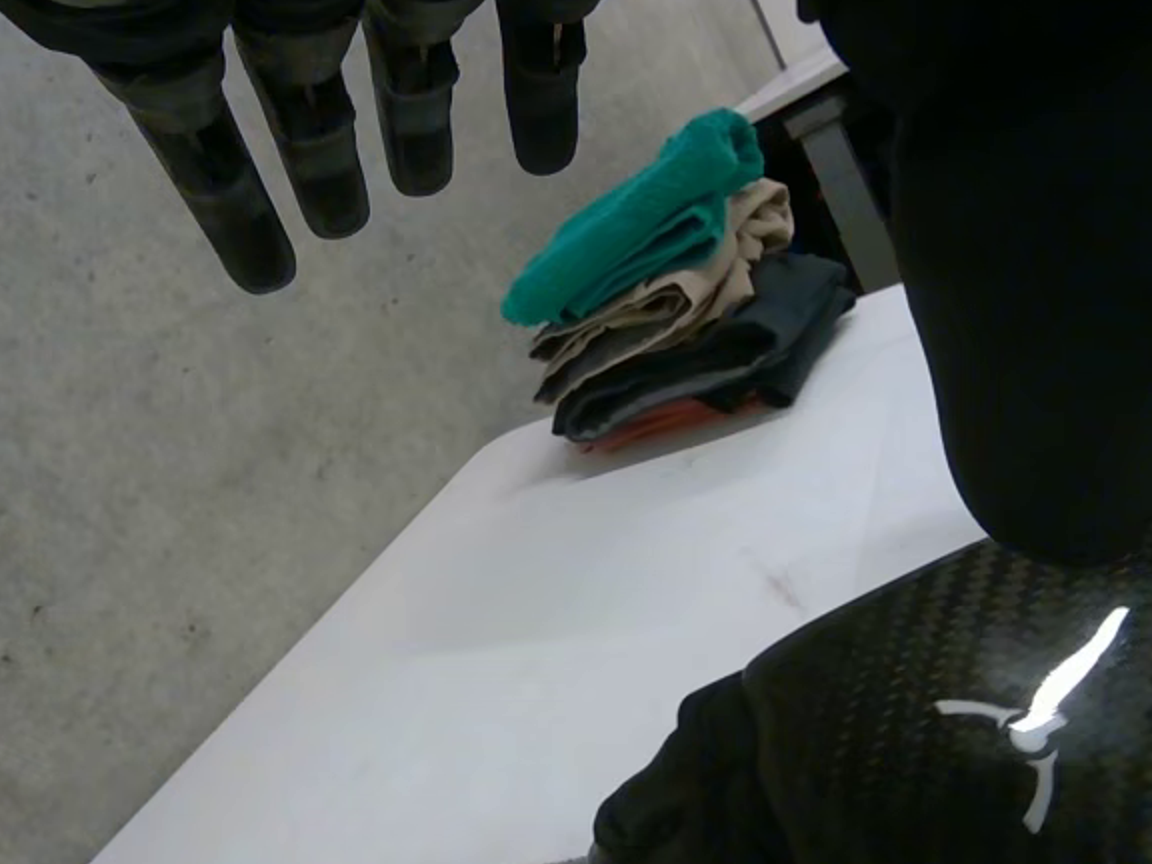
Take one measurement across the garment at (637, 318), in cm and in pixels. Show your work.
True size ≈ 26.0 cm
Edges: (541, 387), (789, 212)
Size in the image = sqrt((789 - 541)^2 + (387 - 212)^2) = 304 px
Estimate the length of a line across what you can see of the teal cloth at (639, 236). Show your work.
True size ≈ 22.0 cm
Edges: (531, 324), (757, 142)
Size in the image = sqrt((757 - 531)^2 + (324 - 142)^2) = 290 px
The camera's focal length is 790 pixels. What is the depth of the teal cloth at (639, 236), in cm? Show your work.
Depth = focal length * true size / size in the image = 790 * 22.0 / 290 = 59.9 cm
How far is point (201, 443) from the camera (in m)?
0.72
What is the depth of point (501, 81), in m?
1.24
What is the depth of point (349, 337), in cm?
88.4
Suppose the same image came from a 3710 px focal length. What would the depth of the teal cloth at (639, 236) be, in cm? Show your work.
Depth = focal length * true size / size in the image = 3710 * 22.0 / 290 = 281.4 cm
